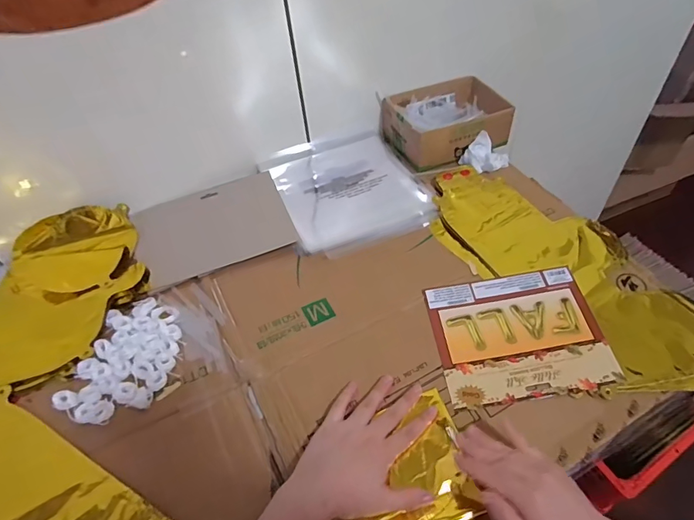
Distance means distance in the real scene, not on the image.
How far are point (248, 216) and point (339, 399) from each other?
35.7cm

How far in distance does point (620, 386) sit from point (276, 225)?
0.517 m

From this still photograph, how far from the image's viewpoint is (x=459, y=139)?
2.320 feet

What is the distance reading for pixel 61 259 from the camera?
2.062 ft

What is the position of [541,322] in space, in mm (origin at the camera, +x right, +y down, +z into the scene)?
(233, 76, 502)

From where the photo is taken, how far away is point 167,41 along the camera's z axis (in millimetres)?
606

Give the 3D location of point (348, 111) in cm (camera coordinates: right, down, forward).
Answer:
(0.7, -24.2, 74.6)

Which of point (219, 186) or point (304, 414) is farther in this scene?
point (219, 186)

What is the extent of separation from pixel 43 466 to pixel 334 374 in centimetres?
28.2

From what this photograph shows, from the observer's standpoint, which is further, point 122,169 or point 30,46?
point 122,169

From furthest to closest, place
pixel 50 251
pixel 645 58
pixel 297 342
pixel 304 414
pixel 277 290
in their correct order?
pixel 645 58 > pixel 50 251 > pixel 277 290 > pixel 297 342 > pixel 304 414

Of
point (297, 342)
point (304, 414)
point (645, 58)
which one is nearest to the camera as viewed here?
point (304, 414)

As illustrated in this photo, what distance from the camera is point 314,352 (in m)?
0.515

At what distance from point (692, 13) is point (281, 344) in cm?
114.2

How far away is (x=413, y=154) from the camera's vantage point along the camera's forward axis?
0.716 metres

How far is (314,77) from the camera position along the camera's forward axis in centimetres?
68.7

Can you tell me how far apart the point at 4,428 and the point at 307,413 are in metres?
0.296

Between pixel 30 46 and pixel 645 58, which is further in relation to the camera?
pixel 645 58

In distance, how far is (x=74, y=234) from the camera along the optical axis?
2.144 ft

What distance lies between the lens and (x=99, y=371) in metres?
0.507

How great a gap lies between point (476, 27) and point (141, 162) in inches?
42.18

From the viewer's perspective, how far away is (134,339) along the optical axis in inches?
20.80

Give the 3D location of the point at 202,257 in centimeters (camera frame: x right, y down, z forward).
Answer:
(-20.8, -0.1, 68.3)
